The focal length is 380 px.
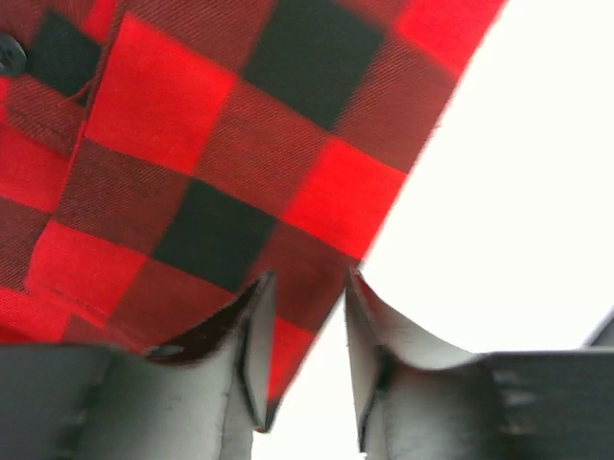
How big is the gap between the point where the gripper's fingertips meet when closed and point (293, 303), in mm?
22

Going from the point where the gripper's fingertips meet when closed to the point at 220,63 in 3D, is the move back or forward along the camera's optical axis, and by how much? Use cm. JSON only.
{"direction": "back", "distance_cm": 2.3}

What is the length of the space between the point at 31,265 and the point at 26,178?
0.036 metres

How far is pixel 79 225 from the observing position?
0.142 meters

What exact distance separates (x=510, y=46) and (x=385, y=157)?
63mm

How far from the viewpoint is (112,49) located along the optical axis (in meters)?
0.117

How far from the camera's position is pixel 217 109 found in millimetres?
132

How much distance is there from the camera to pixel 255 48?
12.6 cm

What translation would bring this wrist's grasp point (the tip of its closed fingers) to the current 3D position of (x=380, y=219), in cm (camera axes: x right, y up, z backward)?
(3.0, 2.3, -0.8)

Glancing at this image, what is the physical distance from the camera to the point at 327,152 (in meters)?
0.144

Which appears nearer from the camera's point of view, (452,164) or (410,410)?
(410,410)

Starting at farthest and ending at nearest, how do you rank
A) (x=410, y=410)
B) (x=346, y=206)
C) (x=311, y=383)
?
(x=311, y=383)
(x=346, y=206)
(x=410, y=410)

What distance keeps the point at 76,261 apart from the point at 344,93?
0.402 feet

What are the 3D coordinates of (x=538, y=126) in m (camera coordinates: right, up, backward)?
(0.094, 0.044, -0.155)

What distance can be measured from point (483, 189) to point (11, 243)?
193mm

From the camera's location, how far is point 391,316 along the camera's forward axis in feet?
0.312

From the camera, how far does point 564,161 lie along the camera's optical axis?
162 millimetres

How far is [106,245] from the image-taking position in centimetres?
14.6

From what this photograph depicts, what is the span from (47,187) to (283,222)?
0.088 m

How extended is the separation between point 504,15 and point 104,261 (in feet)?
0.588

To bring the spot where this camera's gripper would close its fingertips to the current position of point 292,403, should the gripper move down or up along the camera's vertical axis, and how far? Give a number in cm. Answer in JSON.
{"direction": "down", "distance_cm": 7.3}

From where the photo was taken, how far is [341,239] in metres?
0.159

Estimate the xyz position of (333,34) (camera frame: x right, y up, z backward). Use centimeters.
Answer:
(0.7, 6.7, -12.7)

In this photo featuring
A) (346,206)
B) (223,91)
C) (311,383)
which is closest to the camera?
(223,91)

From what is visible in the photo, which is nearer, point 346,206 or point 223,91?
point 223,91

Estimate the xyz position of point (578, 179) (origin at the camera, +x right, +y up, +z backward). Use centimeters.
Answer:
(11.8, 2.3, -16.6)

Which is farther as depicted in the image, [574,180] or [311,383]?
[311,383]
